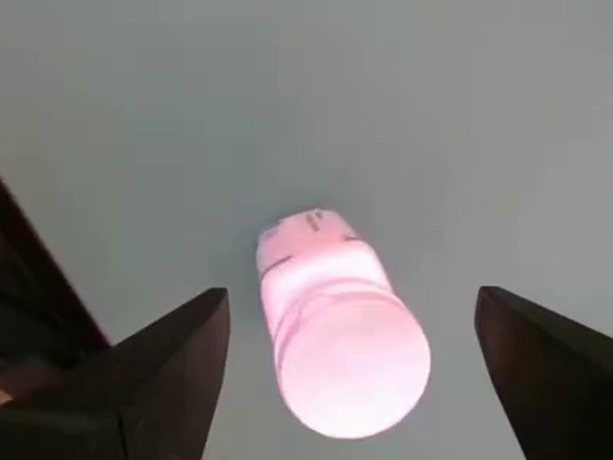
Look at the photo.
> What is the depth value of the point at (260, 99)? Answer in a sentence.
The camera is 18.5 centimetres from the point at (260, 99).
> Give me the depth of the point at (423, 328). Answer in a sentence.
The depth is 22.1 centimetres.
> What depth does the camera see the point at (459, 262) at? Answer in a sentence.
It's about 21.5 centimetres away.
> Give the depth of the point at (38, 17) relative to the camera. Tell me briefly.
Estimated at 16.7 centimetres.
